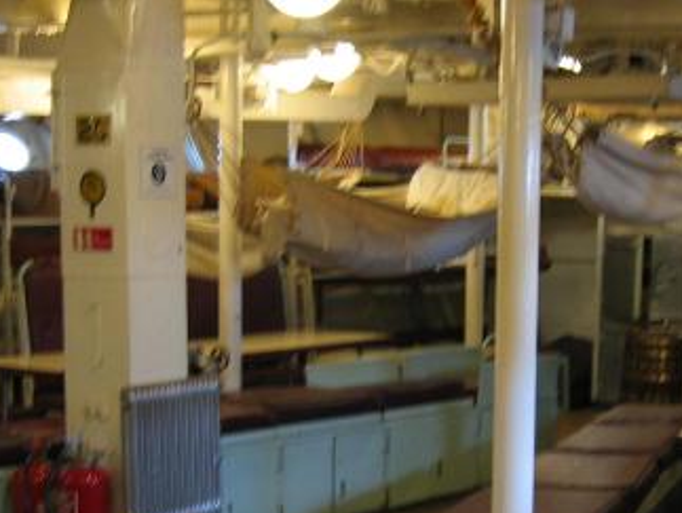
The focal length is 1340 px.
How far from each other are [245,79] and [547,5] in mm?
4320

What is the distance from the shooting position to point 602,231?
1138 centimetres

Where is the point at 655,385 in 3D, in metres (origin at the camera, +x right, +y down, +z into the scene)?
(2.61, 1.07, 10.95)

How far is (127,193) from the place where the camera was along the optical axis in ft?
19.0

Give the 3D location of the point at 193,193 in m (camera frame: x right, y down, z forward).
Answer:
(-1.20, -0.51, 11.15)

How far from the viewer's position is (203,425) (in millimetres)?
6143

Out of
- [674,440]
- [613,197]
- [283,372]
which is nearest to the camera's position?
[674,440]

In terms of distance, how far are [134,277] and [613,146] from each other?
8.23ft

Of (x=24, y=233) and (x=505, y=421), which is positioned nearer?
(x=505, y=421)

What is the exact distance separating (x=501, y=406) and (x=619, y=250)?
317 inches

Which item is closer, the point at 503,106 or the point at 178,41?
the point at 503,106

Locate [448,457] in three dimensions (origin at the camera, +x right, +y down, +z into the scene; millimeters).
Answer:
(662, 1237, 8212)

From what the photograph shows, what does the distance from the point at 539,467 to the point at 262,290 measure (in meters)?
4.76

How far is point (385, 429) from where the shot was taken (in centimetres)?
776

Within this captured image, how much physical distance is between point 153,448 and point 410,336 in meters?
6.03

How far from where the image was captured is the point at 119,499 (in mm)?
5868

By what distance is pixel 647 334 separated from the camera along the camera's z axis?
36.5 feet

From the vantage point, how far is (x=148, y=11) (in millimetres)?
5893

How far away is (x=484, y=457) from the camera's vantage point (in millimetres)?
8501

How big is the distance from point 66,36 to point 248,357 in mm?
3242

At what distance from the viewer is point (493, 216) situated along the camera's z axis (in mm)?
7239

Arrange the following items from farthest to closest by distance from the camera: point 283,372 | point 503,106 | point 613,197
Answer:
point 283,372
point 613,197
point 503,106

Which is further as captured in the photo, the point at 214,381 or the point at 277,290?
the point at 277,290
